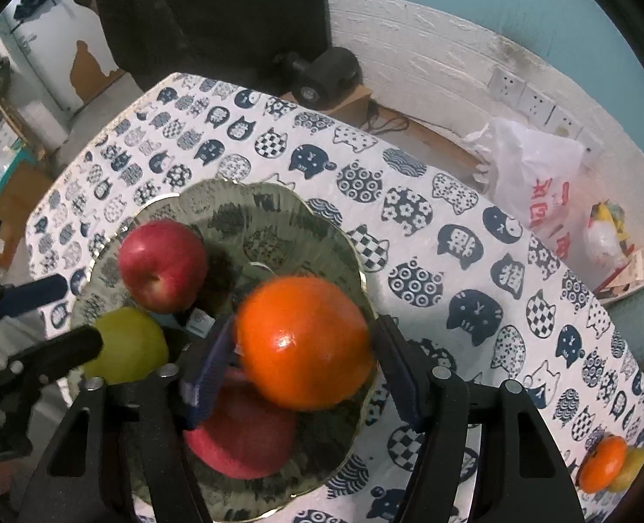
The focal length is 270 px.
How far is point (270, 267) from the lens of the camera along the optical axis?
0.695 ft

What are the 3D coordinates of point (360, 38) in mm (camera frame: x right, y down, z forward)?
(127, -646, 570)

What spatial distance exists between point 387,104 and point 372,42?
215mm

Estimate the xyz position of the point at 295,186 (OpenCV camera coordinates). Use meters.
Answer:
(-0.024, -0.068, 0.235)

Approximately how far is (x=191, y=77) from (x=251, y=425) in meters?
0.475

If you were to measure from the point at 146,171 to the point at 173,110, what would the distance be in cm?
12.1

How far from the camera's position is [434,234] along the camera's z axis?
0.195m

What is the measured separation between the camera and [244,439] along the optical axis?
103 millimetres

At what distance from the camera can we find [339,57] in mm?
605

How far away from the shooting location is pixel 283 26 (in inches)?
19.22

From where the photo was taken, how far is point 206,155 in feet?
0.883

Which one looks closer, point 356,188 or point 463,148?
point 356,188

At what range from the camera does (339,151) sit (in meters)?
0.226

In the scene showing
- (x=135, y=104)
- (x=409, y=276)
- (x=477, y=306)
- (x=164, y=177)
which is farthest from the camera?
(x=135, y=104)

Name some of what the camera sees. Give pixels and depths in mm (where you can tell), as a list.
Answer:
- tablecloth [464, 241]: 185 mm
- orange fruit [307, 343]
- glass bowl [245, 203]

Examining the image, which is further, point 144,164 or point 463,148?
point 463,148

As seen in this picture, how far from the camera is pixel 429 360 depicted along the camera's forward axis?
8.6 cm

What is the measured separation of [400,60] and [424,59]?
7.6 cm
